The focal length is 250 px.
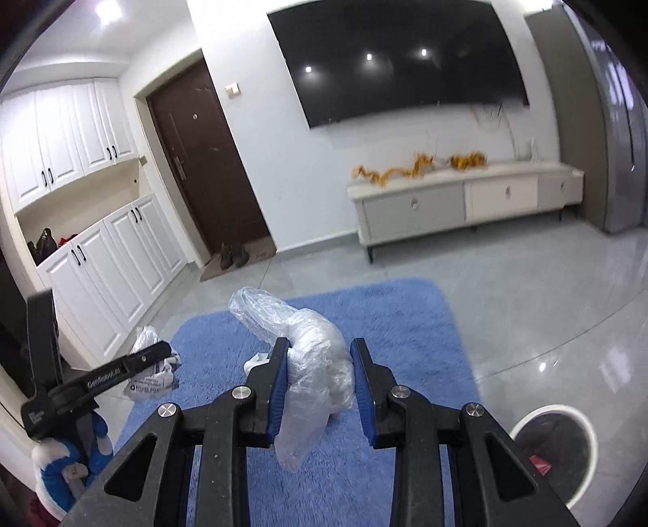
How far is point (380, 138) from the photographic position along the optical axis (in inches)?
51.05

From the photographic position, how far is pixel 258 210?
2261 millimetres

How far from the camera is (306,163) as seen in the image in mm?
1430

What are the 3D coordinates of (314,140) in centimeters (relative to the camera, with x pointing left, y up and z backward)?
(2.9, 86.2, -134.4)

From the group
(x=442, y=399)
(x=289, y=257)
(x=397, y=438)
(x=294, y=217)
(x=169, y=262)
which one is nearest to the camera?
(x=397, y=438)

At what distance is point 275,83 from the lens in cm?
113.9

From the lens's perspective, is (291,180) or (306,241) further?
(306,241)

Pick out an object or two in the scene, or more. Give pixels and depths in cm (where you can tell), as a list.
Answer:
- round bin (567, 442)
- tissue (254, 361)
- dark brown door (202, 162): 201.2 cm
- clear crumpled bag (311, 348)
- low white media cabinet (465, 203): 119.4 cm
- blue rug (405, 320): 36.7 cm

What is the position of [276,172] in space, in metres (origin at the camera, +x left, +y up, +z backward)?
(0.281, 0.707, -1.483)

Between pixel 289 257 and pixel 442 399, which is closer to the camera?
pixel 442 399

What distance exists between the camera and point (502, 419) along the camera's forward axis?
0.510m

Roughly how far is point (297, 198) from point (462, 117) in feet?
4.110

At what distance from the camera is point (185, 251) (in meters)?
2.308

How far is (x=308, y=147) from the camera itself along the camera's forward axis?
1.372 metres

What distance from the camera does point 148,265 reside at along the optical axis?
180.8 centimetres

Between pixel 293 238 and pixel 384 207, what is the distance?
73.0cm

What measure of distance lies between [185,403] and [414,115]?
5.524 ft

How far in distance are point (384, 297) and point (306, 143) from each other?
129.5cm
